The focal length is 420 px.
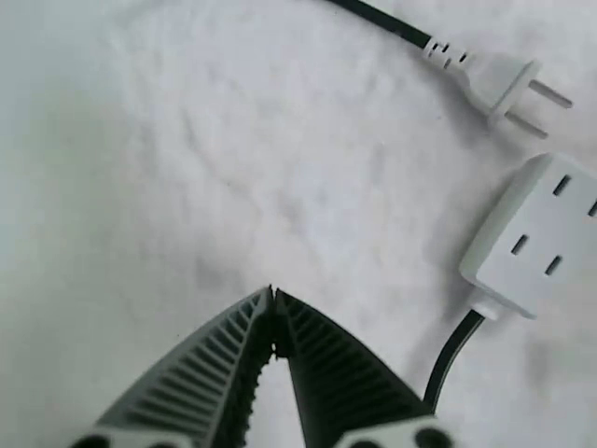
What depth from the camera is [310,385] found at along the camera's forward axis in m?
0.093

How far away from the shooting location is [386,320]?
158mm

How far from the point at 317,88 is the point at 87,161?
10.4 centimetres

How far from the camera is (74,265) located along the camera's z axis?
0.183 metres

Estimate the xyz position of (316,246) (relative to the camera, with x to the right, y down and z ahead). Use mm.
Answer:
(7, 9, 164)

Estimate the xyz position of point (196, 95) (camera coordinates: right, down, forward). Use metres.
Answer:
(-0.043, -0.054, 0.176)

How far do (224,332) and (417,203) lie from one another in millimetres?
89

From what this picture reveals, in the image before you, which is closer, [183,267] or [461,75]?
[461,75]

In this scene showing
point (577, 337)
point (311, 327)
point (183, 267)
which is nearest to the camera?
point (311, 327)

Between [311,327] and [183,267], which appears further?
[183,267]

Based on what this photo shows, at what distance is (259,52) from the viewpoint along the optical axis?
0.172m

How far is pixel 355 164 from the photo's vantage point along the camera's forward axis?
16.2cm

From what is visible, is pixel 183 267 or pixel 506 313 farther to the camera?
pixel 183 267

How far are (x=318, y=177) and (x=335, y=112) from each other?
26mm

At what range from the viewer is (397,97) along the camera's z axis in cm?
16.1

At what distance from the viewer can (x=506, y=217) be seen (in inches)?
5.34

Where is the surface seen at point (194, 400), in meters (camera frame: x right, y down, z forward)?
(-0.021, 0.035, 0.085)

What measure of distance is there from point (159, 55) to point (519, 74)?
14.0cm

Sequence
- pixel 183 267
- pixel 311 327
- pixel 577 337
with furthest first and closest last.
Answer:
pixel 183 267 → pixel 577 337 → pixel 311 327

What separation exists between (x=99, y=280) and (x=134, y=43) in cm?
10.3

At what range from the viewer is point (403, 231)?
158 millimetres

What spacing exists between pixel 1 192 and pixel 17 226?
1.8 centimetres

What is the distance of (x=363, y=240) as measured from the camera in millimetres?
161
